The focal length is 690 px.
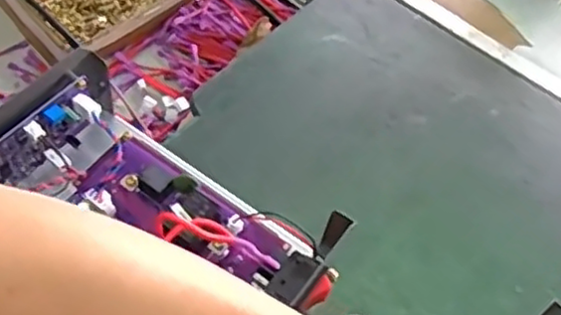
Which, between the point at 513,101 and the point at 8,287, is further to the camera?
the point at 513,101

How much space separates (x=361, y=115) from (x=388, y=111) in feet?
0.088

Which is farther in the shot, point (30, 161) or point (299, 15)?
point (299, 15)

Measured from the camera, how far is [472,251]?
1.991ft

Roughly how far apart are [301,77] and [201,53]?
147 mm

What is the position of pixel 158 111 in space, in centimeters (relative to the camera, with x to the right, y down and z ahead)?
(-13.4, -5.0, 73.8)

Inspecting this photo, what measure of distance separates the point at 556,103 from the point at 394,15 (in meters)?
0.183

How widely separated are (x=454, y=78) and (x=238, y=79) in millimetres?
215

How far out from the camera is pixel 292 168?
0.624m

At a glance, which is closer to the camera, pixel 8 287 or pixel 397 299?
pixel 8 287

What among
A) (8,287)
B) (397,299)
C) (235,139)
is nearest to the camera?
(8,287)

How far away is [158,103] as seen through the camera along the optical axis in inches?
29.11

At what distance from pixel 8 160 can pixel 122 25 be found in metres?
0.393

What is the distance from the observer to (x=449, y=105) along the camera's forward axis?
2.248 feet

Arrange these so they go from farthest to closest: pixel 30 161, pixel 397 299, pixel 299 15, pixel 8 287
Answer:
pixel 299 15 → pixel 397 299 → pixel 30 161 → pixel 8 287

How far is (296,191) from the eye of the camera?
0.615 meters

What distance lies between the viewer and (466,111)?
2.236 ft

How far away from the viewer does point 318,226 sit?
60.5cm

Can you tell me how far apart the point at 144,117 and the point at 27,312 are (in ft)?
1.581

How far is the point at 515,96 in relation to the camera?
0.695 m

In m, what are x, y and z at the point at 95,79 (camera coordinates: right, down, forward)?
(-0.124, -0.052, 0.448)

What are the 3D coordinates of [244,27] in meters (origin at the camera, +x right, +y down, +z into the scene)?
(-0.043, -0.151, 0.786)

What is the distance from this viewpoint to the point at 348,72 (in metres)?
0.702
